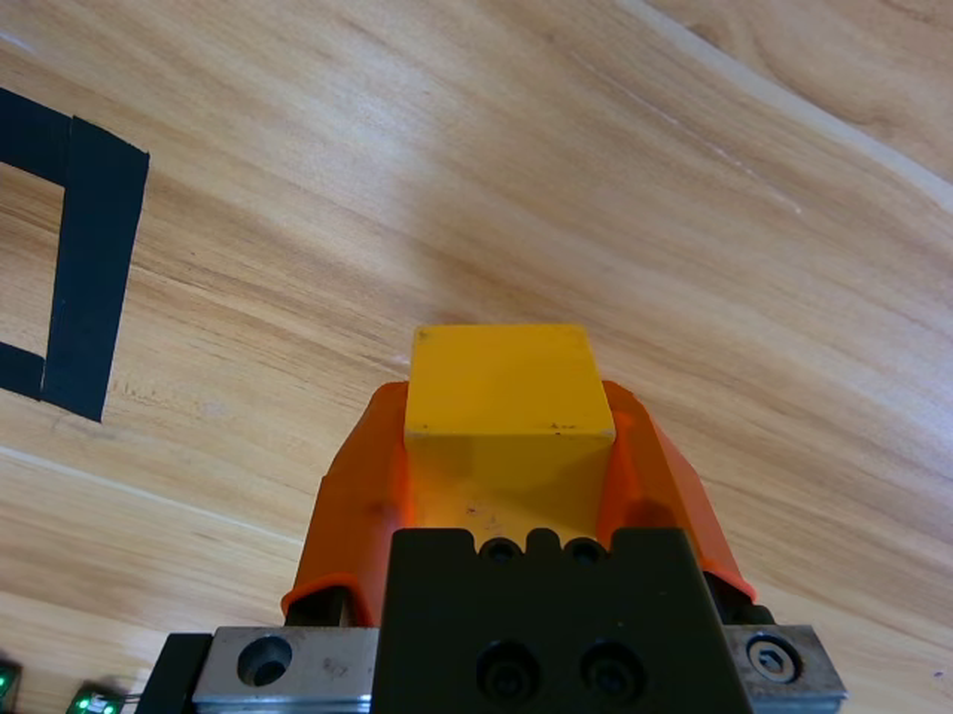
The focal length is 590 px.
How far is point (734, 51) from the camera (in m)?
0.141
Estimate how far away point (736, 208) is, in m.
0.163
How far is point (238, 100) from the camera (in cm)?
14.8
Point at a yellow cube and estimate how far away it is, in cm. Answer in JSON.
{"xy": [508, 430], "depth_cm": 11.8}
